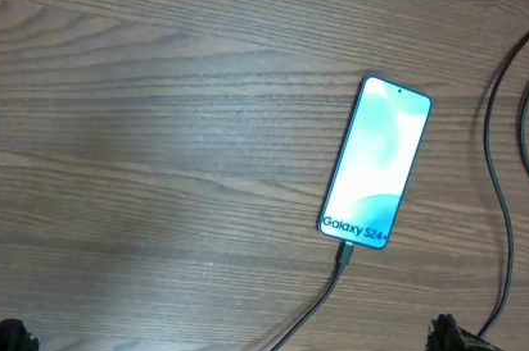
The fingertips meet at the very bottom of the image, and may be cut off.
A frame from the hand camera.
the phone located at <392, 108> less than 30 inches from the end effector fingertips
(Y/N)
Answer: Y
